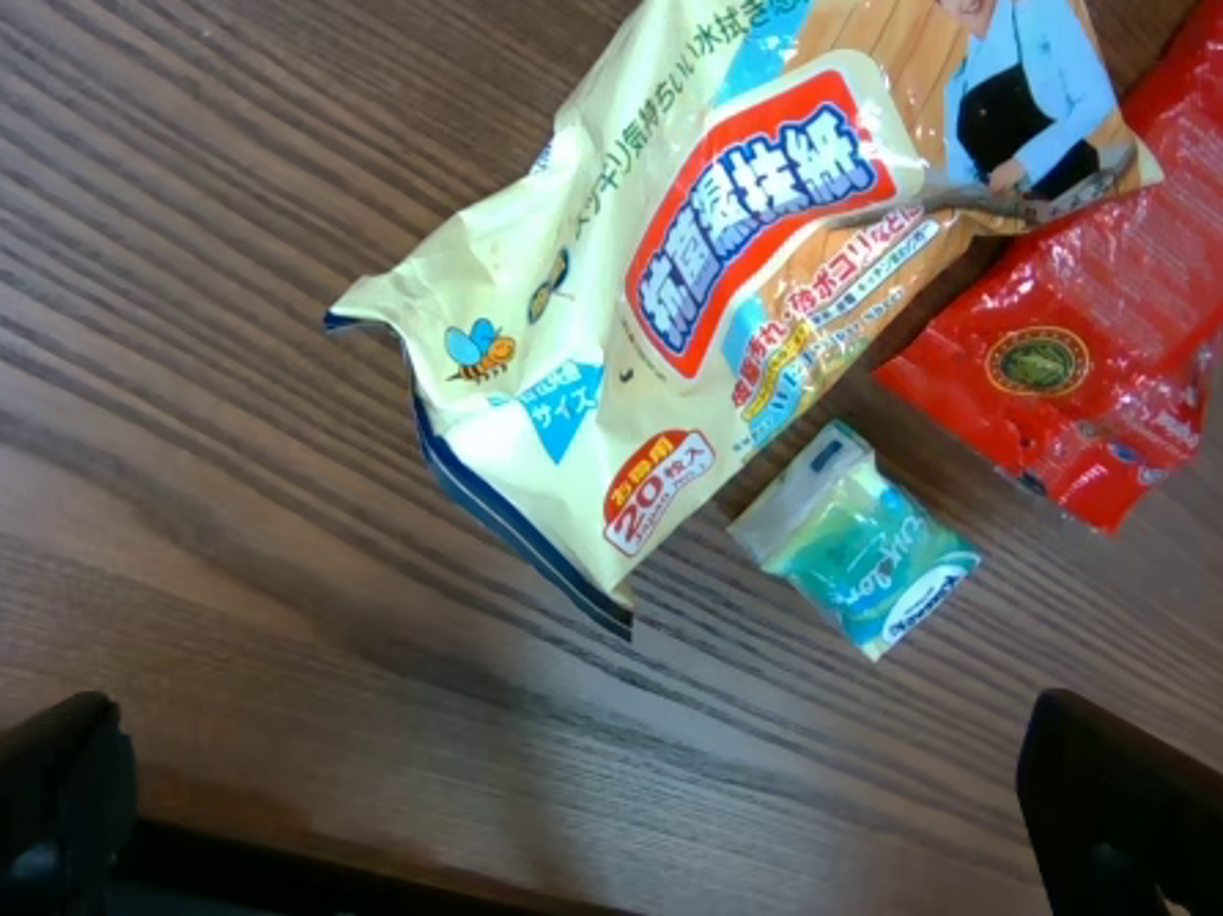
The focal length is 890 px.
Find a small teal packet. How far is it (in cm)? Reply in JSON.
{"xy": [851, 547], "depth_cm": 27.4}
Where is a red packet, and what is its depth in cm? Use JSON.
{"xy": [1139, 256], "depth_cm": 25.6}
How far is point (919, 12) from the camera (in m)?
0.20
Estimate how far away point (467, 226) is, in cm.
22.3
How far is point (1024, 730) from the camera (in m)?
0.38
